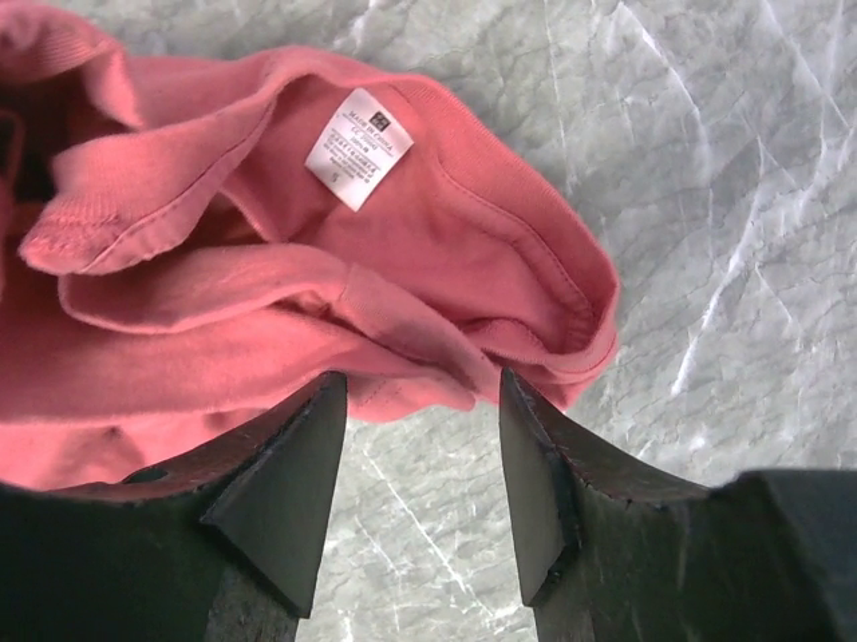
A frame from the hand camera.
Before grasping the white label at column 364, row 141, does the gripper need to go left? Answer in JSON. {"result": true}
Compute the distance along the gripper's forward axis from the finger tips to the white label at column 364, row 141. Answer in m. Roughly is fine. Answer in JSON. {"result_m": 0.07}
